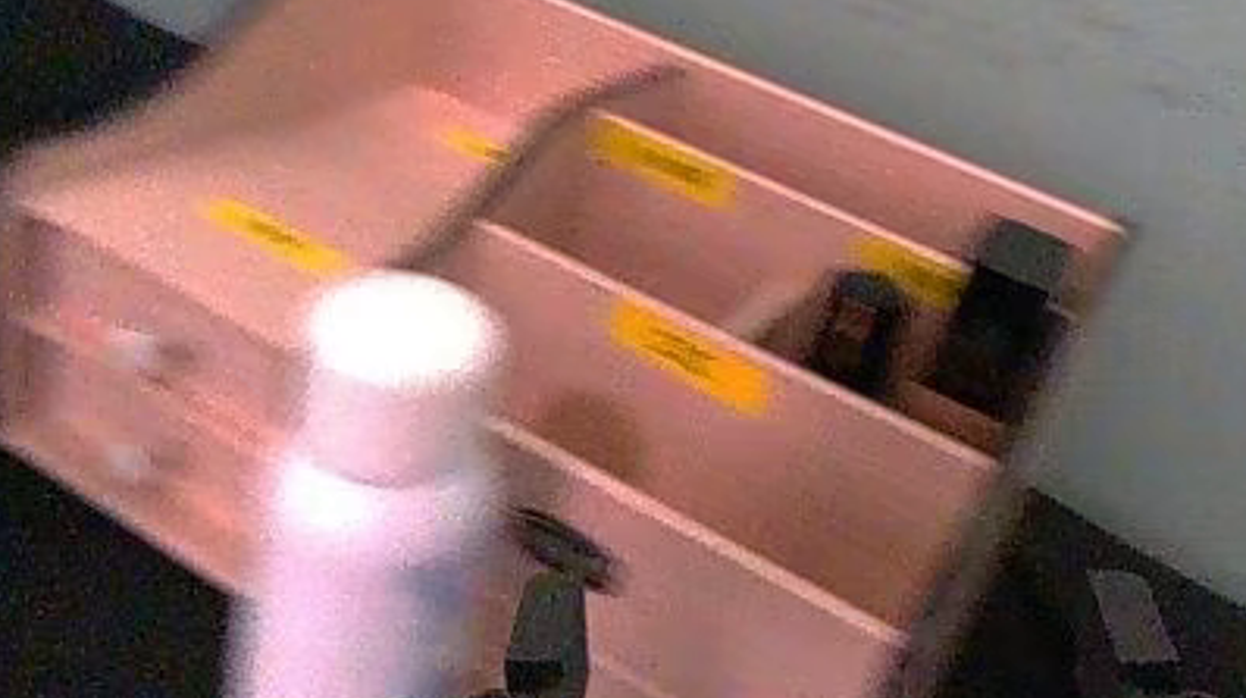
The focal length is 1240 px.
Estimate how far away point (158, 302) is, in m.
0.336
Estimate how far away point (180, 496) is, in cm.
35.8
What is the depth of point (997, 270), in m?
0.311
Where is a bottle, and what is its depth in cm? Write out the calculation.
Pixel: (352, 624)
Endpoints: (256, 576), (469, 629)
Apparent size = sqrt((469 - 256)**2 + (629 - 576)**2) = 219 px
Real size ~ 4.2 cm
Depth = focal length * real size / apparent size = 1240 * 4.2 / 219 = 23.8 cm
